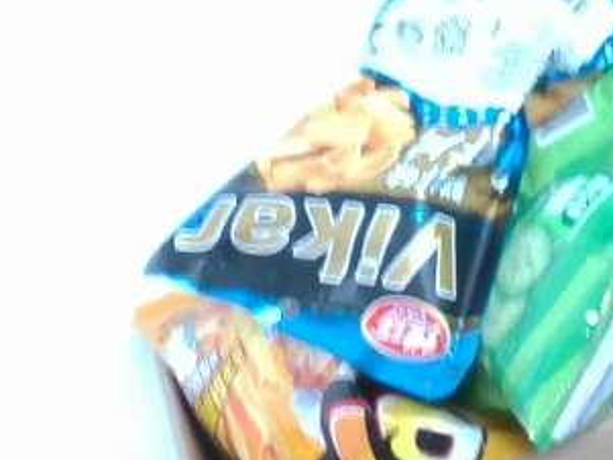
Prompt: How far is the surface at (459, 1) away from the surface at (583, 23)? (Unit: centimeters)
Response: ~6.1cm

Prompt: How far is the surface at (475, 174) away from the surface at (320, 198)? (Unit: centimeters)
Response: ~6.3cm

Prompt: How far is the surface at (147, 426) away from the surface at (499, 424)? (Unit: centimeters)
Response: ~26.0cm

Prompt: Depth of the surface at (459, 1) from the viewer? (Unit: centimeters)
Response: ~54.6cm

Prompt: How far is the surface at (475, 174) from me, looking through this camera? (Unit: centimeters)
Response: ~49.3cm

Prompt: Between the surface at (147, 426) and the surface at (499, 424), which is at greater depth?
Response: the surface at (147, 426)

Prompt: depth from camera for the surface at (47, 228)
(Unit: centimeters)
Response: ~62.8cm

